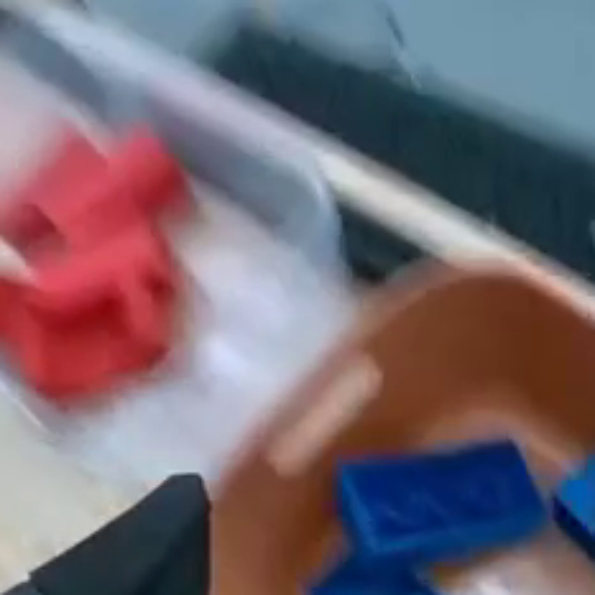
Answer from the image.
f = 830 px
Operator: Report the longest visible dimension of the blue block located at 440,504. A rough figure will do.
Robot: 7 centimeters
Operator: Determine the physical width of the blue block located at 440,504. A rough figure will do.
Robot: 3 centimeters
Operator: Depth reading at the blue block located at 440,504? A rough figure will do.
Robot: 27 centimeters
